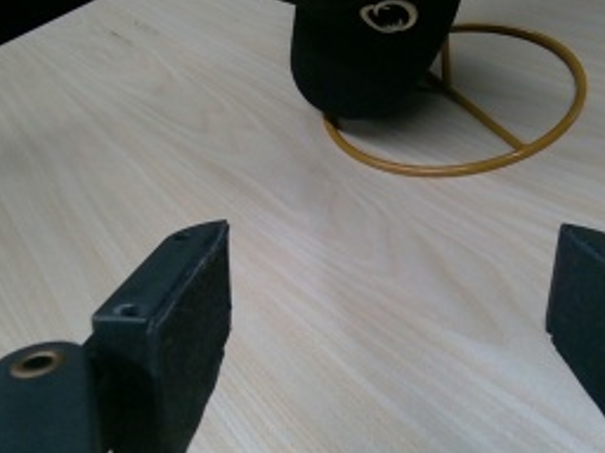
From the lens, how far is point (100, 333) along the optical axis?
0.069 metres

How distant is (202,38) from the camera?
1.502 ft

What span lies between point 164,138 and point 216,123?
0.038 m

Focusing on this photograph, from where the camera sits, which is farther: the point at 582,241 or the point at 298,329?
the point at 298,329

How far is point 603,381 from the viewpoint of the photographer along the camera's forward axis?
0.081 m

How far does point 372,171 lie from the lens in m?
0.286

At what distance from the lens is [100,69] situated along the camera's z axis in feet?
1.524

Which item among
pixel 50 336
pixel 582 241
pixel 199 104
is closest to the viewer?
pixel 582 241

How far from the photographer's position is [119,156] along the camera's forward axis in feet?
1.181

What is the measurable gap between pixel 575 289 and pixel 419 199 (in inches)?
6.94

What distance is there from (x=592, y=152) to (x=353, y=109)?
0.128 metres

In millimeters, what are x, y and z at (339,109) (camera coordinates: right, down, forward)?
(21, -66, 290)

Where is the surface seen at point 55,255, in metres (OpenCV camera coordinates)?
(-0.141, 0.017, 0.305)

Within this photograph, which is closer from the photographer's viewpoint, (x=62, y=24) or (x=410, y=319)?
(x=410, y=319)

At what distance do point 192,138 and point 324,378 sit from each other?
20.6 cm

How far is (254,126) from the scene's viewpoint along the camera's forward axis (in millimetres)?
345

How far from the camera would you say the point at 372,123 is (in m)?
0.314

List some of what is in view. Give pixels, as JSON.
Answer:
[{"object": "gold wire stand", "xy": [454, 171]}]
